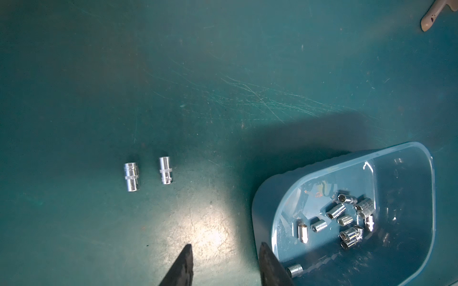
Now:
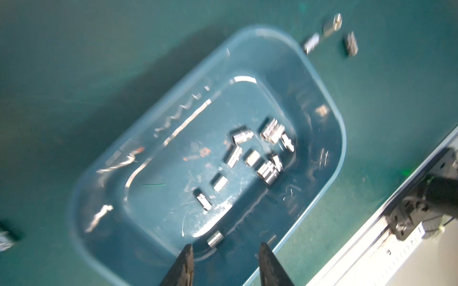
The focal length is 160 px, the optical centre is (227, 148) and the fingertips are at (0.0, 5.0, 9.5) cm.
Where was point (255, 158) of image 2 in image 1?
[346, 221]
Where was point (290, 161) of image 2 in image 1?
[365, 238]
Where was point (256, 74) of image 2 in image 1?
[374, 166]
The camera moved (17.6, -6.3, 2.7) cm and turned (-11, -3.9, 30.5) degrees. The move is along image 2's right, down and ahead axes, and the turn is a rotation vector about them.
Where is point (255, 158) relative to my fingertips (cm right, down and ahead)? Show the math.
Same point in image 1: (346, 221)
Lens distortion: small
Without the rotation = (346, 221) rotated by (11, 3.9, -30.5) degrees = (373, 118)
Disparity in x = 373 - 255 = 118 px
Pixels from centre = 373 - 227 = 146 px
Depth = (focal length · move right - pixels from centre · move ahead) / disparity = (160 · 17.6 - 146 · 2.7) / 118 = (2816 - 394.2) / 118 = 2421.8 / 118 = 20.5 cm
Right of the camera = (x - centre x) · depth / focal length = (255 - 227) · 20.5 / 160 = 3.6 cm
Down from the camera = (y - centre y) · depth / focal length = (158 - 148) · 20.5 / 160 = 1.3 cm
From the fingertips = (right, down, depth) - fingertips = (3.6, 1.3, 20.5) - (0.0, 5.0, 9.5) = (3.6, -3.7, 11.0) cm
Between the fingers? no
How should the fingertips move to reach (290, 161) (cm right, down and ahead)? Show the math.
Same point in image 1: (365, 238)
Lens distortion: small
Without the rotation = (365, 238) rotated by (11, 3.9, -30.5) degrees = (398, 123)
Disparity in x = 398 - 290 = 108 px
Pixels from centre = 398 - 227 = 171 px
Depth = (focal length · move right - pixels from centre · move ahead) / disparity = (160 · 17.6 - 171 · 2.7) / 108 = (2816 - 461.7) / 108 = 2354.3 / 108 = 21.8 cm
Right of the camera ≈ 8.7 cm
Down from the camera ≈ 1.6 cm
From the fingertips = (right, down, depth) - fingertips = (8.7, 1.6, 21.8) - (0.0, 5.0, 9.5) = (8.7, -3.4, 12.3) cm
Between the fingers? no
